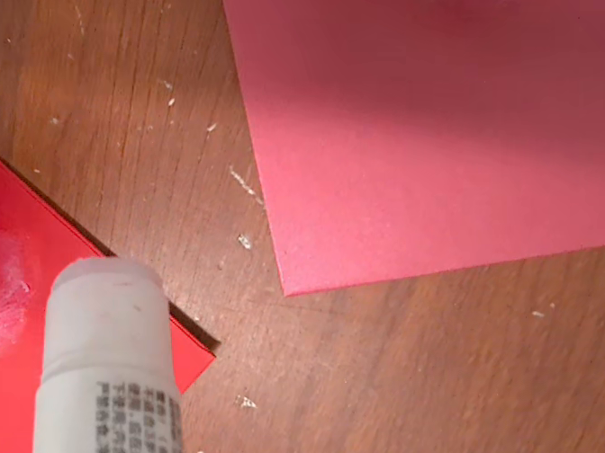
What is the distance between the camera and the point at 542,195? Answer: It's about 19.0 cm away.
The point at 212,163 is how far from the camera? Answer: Around 19.2 cm.
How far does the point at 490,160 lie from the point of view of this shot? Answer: The camera is 18.8 cm from the point at 490,160.
